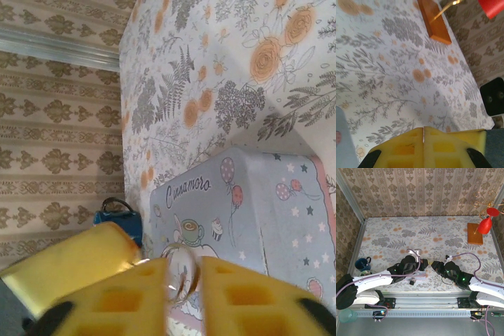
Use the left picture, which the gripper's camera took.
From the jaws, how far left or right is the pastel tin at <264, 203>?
Just about 0.049 metres right.
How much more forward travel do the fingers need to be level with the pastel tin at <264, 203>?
Still 0.070 metres.
